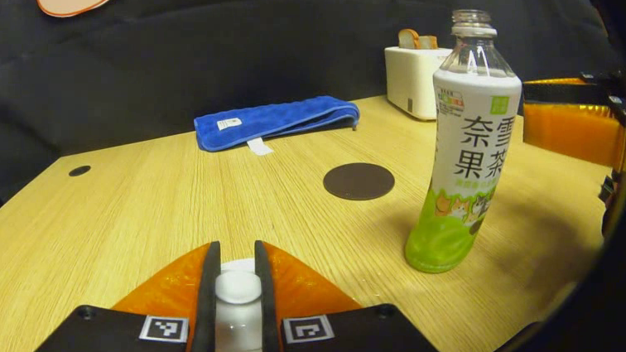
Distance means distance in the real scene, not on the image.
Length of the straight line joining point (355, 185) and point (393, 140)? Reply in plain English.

16.0cm

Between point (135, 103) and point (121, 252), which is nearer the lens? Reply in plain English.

Point (121, 252) is closest.

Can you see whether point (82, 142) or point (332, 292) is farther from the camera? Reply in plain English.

I'd go with point (82, 142).

